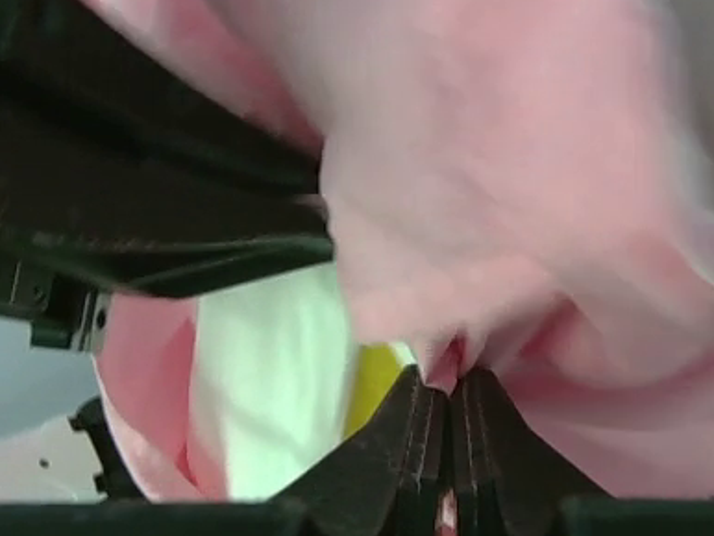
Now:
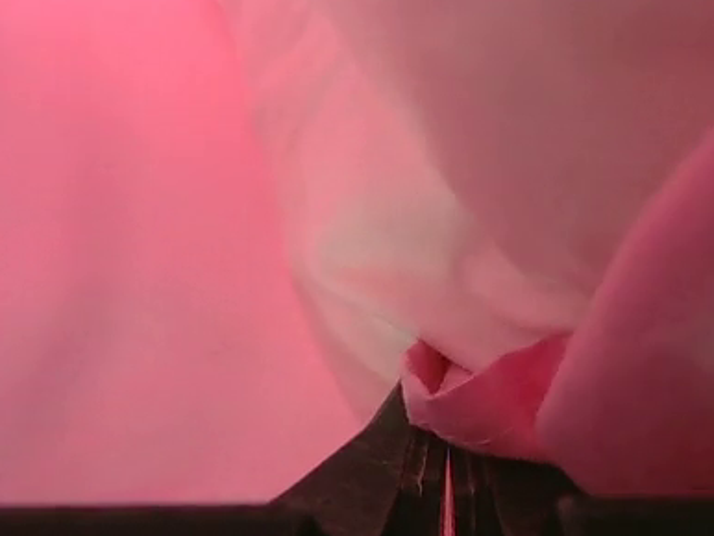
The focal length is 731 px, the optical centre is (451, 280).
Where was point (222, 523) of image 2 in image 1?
on the gripper
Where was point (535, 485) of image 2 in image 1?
on the gripper
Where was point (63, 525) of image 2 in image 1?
on the gripper
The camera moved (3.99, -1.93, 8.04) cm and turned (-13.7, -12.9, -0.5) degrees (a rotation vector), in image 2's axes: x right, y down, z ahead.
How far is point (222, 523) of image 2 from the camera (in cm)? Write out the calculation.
Match in image 1: it moves with the camera, so can't triangulate
Depth by eye ≈ 3.5 cm
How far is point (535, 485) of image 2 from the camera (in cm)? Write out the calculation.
Match in image 1: it moves with the camera, so can't triangulate
Depth by eye ≈ 8.3 cm
